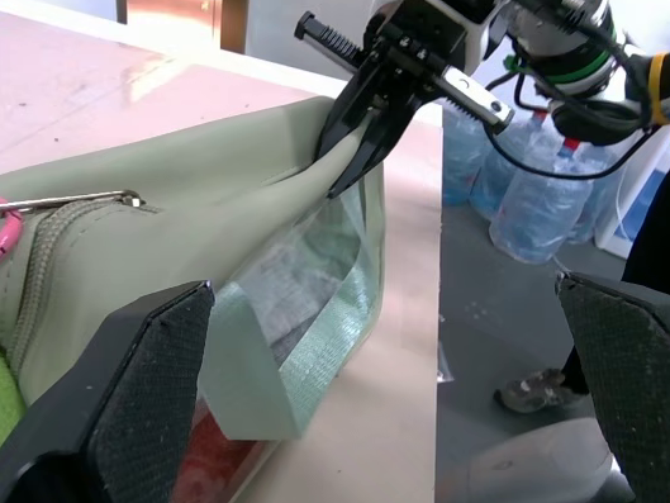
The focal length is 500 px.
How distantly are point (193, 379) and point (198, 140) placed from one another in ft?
0.467

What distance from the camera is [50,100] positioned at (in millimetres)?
521

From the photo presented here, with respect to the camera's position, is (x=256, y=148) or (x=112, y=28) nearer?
(x=256, y=148)

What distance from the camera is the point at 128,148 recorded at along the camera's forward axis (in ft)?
0.649

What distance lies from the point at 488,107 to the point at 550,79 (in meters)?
0.151

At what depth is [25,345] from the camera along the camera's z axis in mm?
167

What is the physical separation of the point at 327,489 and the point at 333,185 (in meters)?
0.147

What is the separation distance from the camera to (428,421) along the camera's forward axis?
0.284 meters

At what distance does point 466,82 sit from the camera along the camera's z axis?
0.242 m

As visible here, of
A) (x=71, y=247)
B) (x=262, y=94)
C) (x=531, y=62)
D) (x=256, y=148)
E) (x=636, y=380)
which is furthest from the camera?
(x=262, y=94)

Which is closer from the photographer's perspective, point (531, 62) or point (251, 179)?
point (251, 179)

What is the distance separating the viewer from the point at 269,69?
754 millimetres

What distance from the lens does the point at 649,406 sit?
0.071m

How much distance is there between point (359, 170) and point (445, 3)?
8.3cm

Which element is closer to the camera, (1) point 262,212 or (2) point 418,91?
(1) point 262,212

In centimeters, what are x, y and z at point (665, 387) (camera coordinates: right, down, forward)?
(4.6, 1.9, 6.8)

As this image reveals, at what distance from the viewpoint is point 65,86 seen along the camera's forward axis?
1.818ft

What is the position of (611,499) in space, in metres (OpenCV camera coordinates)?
(0.212, 0.191, 0.369)

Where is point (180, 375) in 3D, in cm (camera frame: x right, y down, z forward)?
(-2.6, 2.1, 8.3)

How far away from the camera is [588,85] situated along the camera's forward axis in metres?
0.353

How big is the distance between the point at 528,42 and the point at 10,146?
0.426 m

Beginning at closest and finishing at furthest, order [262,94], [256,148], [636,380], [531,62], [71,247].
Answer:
1. [636,380]
2. [71,247]
3. [256,148]
4. [531,62]
5. [262,94]

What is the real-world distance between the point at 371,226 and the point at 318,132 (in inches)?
2.27
